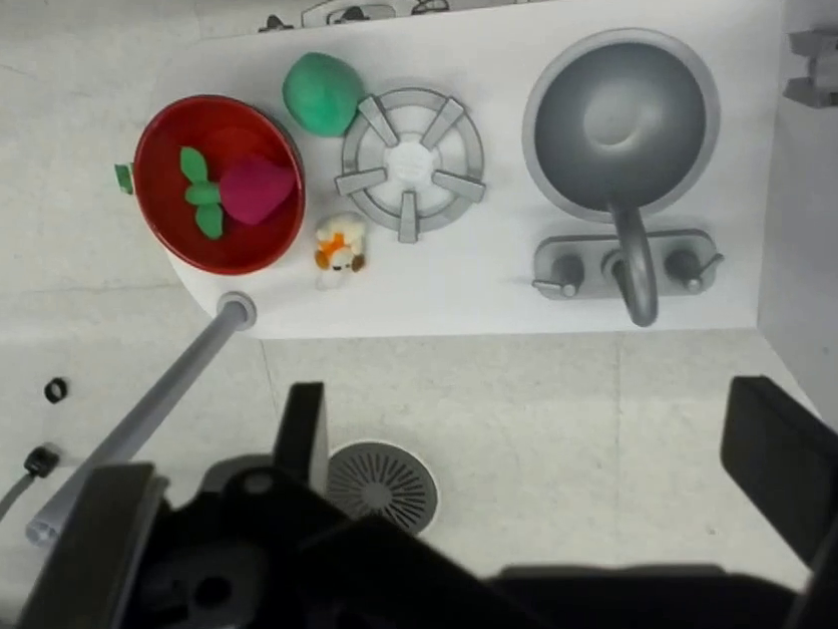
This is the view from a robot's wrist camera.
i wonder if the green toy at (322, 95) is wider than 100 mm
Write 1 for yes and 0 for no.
0
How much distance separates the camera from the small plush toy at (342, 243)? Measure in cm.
69.9 cm
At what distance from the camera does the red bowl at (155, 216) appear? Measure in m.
0.679 m
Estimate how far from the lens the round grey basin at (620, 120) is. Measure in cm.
63.8 cm
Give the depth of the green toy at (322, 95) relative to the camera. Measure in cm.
62.1 cm
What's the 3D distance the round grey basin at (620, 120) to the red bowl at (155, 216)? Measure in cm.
42.6 cm
